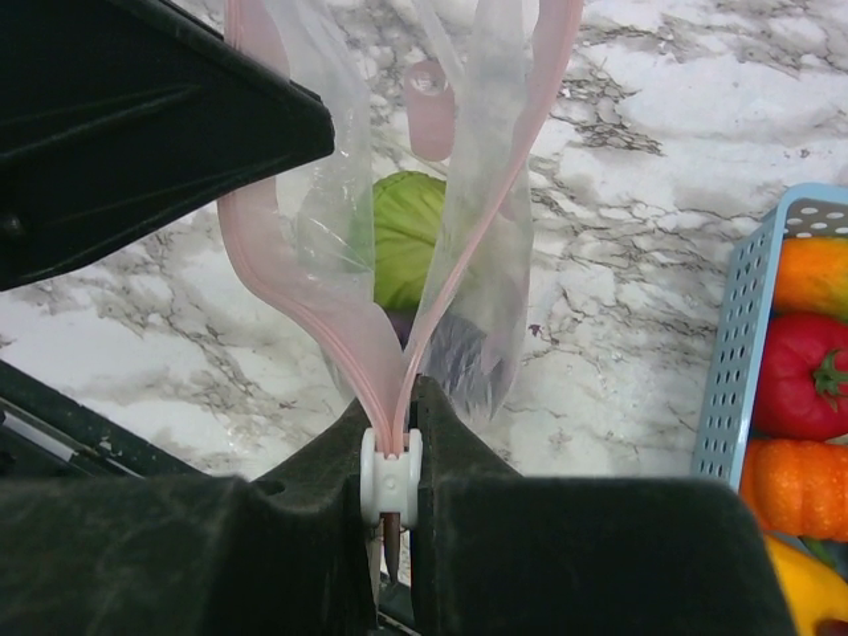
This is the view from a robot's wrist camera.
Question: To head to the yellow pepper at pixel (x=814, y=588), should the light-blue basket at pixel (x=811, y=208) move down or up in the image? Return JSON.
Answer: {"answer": "down"}

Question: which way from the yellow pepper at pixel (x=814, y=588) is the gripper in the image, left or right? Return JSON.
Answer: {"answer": "left"}

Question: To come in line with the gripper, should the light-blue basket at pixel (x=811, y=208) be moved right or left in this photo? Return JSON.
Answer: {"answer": "left"}

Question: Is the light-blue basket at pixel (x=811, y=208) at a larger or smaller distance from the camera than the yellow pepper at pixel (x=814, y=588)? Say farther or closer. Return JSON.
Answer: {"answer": "farther"}

